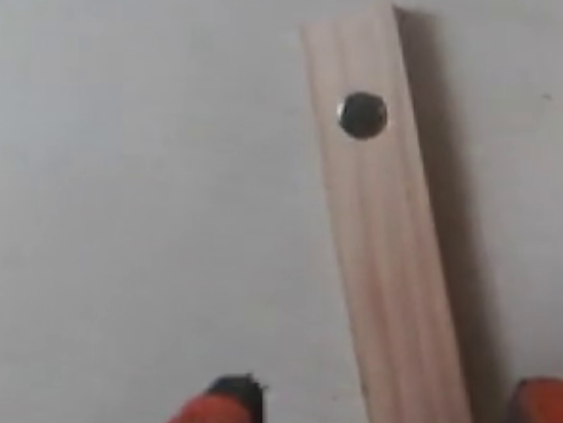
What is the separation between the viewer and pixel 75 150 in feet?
0.583

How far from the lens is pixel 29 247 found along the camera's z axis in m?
0.181

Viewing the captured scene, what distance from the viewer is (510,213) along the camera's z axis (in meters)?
0.159

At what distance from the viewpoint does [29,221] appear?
0.181 metres

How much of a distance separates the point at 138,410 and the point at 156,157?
0.046 meters

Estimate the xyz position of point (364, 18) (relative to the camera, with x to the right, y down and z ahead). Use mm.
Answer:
(14, -33, 161)

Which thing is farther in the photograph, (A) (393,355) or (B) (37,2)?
(B) (37,2)

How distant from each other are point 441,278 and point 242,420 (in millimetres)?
62

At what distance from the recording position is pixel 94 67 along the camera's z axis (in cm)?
17.6

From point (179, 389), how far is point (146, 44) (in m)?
0.062

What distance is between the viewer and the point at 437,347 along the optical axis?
0.504ft

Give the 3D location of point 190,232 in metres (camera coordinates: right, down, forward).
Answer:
(-0.016, 0.004, 0.173)

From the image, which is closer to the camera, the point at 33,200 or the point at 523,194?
the point at 523,194

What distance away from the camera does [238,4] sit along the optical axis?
0.168 meters

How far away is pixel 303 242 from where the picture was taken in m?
0.168

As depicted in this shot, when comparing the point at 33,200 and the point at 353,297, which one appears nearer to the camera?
the point at 353,297

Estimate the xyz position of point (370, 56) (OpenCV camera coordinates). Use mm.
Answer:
(15, -27, 162)

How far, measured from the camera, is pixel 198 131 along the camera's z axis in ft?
0.563

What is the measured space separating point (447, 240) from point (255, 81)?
0.044 m

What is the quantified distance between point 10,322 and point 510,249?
0.304 ft
